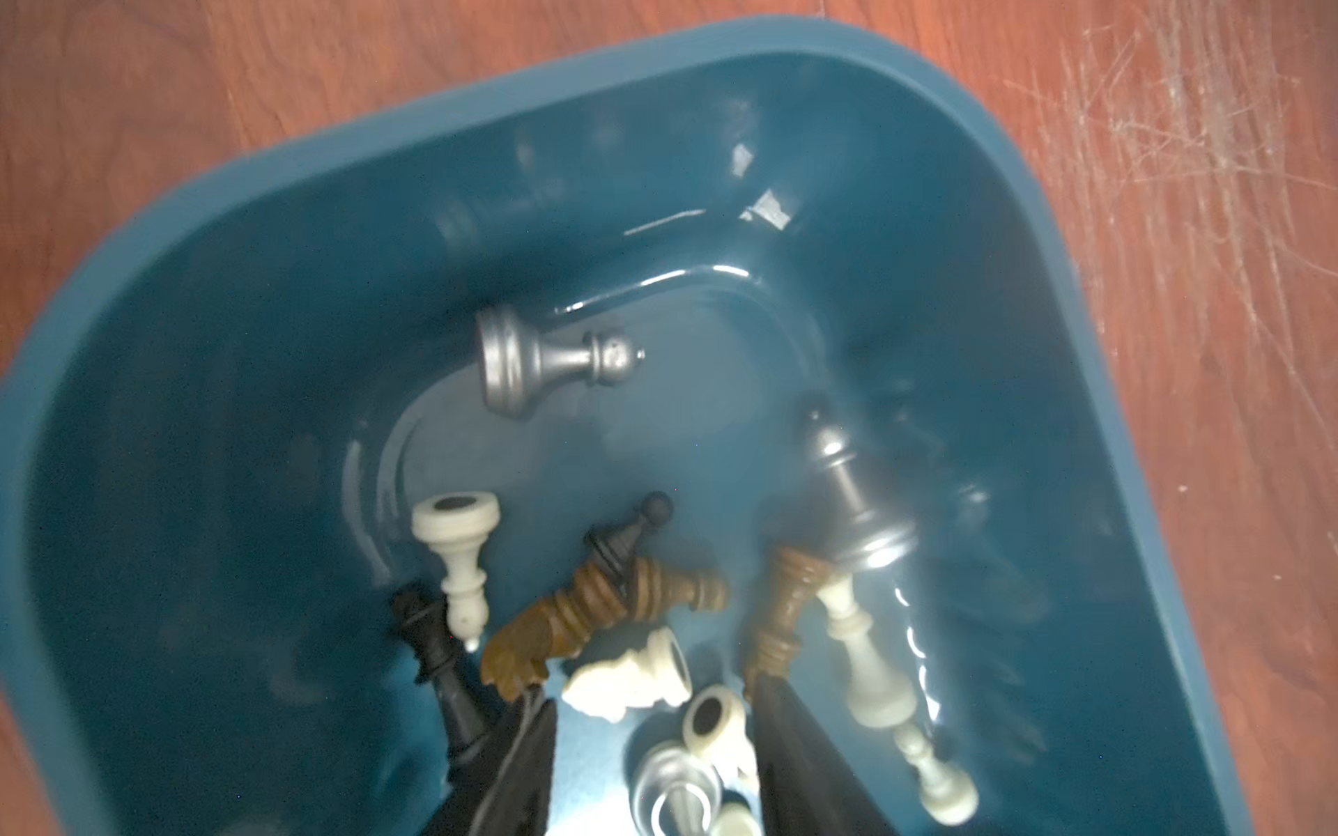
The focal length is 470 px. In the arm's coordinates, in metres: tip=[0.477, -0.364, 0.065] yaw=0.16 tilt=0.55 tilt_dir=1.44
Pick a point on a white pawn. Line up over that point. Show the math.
White pawn: pixel (457, 520)
Spot straight below the gripper: (641, 628)
Gap right in the image: about -0.046 m
Gap up in the image: about 0.029 m
Image right, in the arm's axes = (cos(yaw), sin(yaw)) = (cos(0.16), sin(0.16)) = (0.987, 0.159)
Image up, in the arm's axes = (-sin(yaw), cos(yaw)) = (-0.159, 0.987)
Move = gap right * image right + gap up * image up = -0.046 * (0.987, 0.159) + 0.029 * (-0.159, 0.987) = (-0.050, 0.021) m
New position = tip + move = (0.477, -0.364) + (-0.050, 0.021) = (0.427, -0.343) m
Length of the move = sqrt((-0.050)^2 + 0.021^2) = 0.054 m
Lined up already (within 0.02 m)? 0.054 >= 0.02, so no
